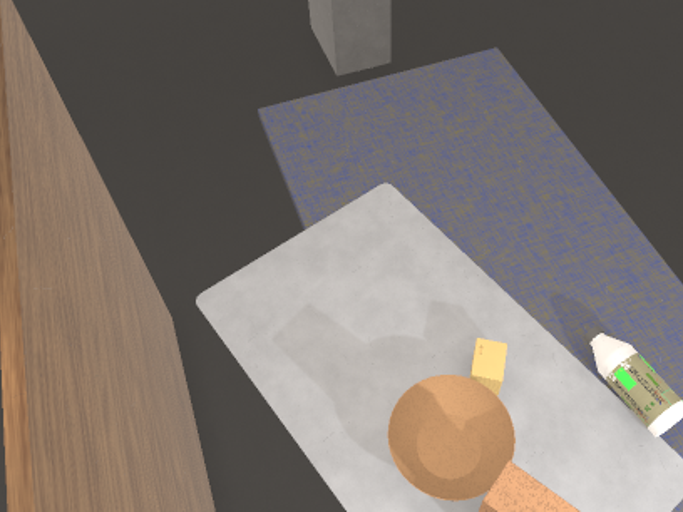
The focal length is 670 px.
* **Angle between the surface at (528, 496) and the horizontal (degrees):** 0
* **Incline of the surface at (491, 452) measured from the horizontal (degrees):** 40
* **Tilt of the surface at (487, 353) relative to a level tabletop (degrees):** 2
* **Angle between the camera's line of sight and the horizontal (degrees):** 55
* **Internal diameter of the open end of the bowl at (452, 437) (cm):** 17.1
